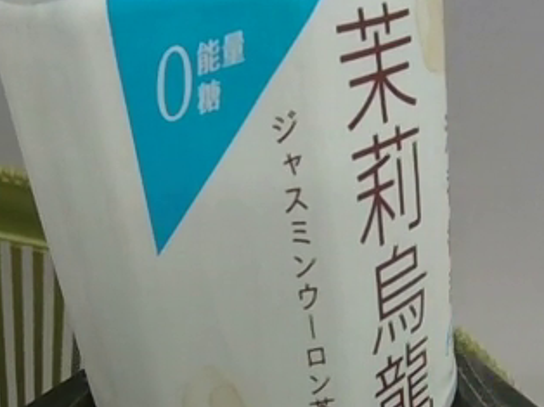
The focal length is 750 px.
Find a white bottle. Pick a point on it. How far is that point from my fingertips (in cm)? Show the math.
Where the fingertips would meet: at (283, 371), depth ~ 14.9 cm
White bottle: at (238, 200), depth ~ 8.8 cm
Forward = object depth - fingertip depth = 8.8 - 14.9 = -6.1 cm
Right of the fingertips ~ -0.2 cm
Down from the fingertips ~ -2.8 cm
Straight-line distance = sqrt(forward**2 + right**2 + down**2) = sqrt((-6.1)**2 + (-0.2)**2 + (-2.8)**2) = 6.7 cm
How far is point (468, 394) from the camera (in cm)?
12.0
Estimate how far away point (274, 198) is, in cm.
8.8
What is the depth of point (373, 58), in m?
0.09
